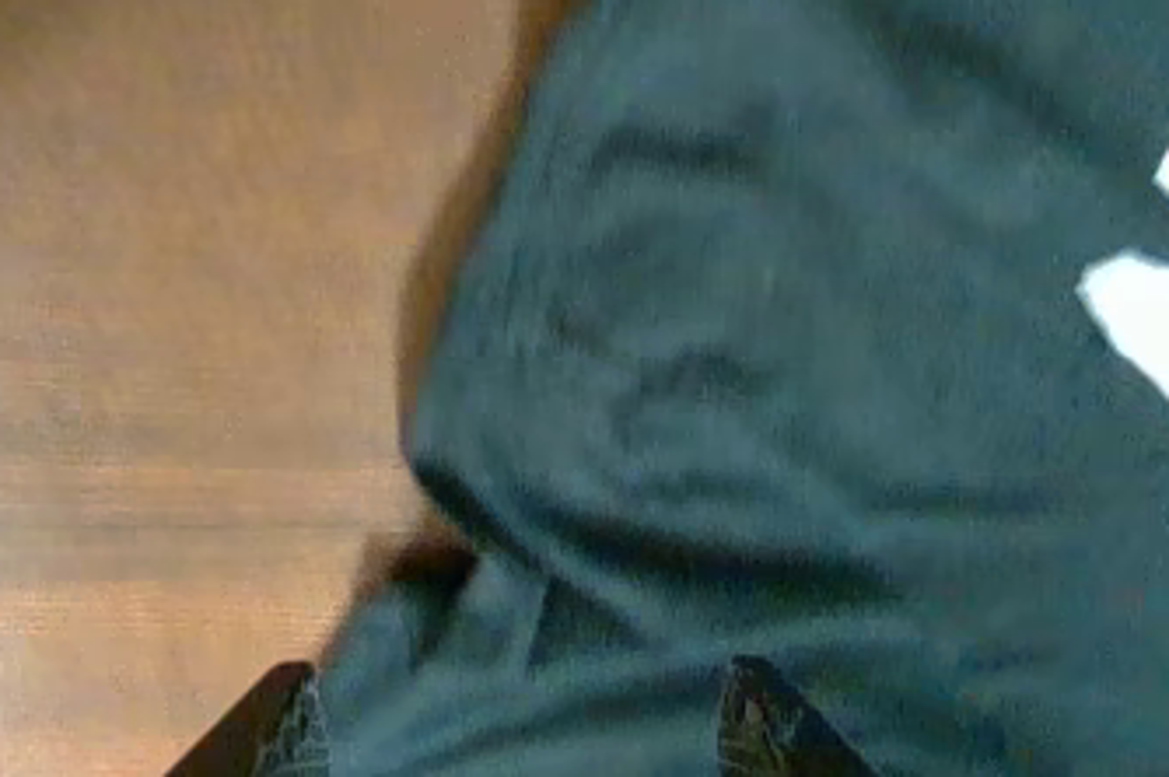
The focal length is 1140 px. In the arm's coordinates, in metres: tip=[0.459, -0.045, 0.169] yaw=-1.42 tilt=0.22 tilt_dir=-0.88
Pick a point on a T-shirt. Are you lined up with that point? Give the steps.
T-shirt: at (1037, 372)
Where the gripper would land: (385, 207)
Gap right in the picture ≈ 0.170 m
Gap up in the picture ≈ -0.051 m
Picture right, in the arm's axes = (cos(yaw), sin(yaw)) = (cos(-1.42), sin(-1.42)) = (0.150, -0.989)
Picture up, in the arm's axes = (-sin(yaw), cos(yaw)) = (0.989, 0.150)
Move = gap right × picture right + gap up × picture up = 0.170 × (0.150, -0.989) + (-0.051) × (0.989, 0.150) = (-0.025, -0.176) m
Goal = tip + move = (0.459, -0.045) + (-0.025, -0.176) = (0.434, -0.221) m
Length of the move = √((-0.025)² + (-0.176)²) = 0.178 m
Lined up (within 0.02 m)? 0.178 ≥ 0.02, so no
